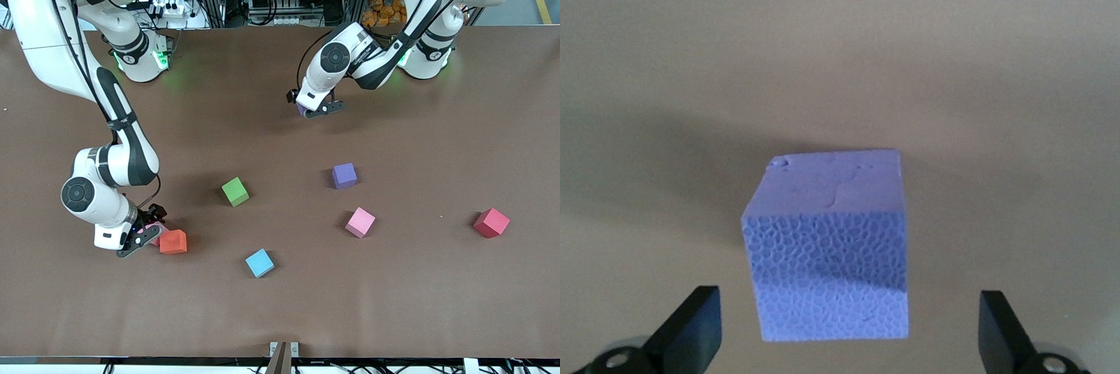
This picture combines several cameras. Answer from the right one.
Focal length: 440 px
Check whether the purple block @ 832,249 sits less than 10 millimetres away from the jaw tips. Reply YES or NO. NO.
